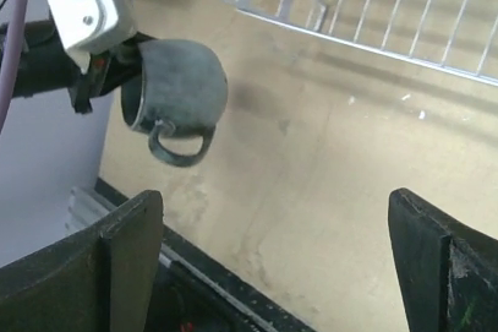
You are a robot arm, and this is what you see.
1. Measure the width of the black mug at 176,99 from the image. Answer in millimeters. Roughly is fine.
89 millimetres
